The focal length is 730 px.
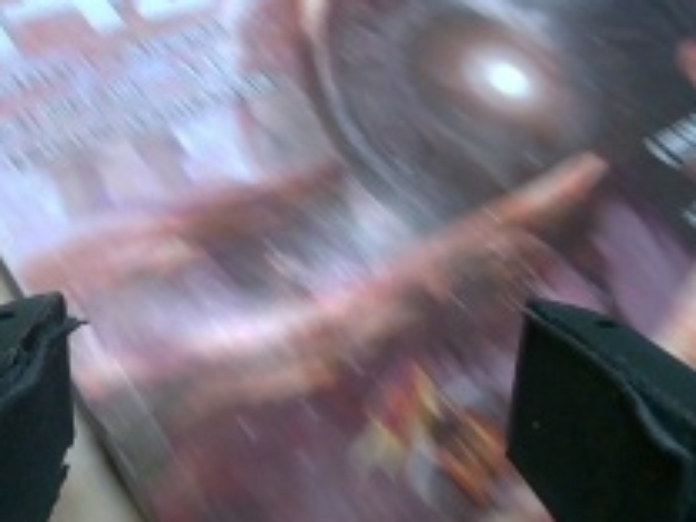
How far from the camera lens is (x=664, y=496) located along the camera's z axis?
0.236 ft

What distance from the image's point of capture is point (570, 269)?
0.15 meters

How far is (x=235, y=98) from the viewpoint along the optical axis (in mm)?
153

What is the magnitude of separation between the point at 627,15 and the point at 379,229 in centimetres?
9.9

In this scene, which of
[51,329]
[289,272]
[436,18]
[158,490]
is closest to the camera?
[51,329]

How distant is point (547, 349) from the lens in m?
0.09

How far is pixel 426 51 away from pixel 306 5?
0.03 metres

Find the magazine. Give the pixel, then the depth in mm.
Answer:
(383, 239), 144 mm

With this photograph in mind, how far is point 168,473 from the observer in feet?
0.35

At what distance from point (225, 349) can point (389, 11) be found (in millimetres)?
100

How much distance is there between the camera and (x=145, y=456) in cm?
10.6

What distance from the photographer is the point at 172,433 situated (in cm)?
11.0

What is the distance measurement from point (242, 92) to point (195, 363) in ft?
0.21

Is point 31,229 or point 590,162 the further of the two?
point 590,162

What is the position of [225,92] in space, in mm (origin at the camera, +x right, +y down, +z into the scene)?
(-26, -35, 153)

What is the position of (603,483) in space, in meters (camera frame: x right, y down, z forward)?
(0.026, 0.023, 0.080)

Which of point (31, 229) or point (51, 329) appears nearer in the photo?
point (51, 329)

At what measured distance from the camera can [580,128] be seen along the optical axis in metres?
0.18
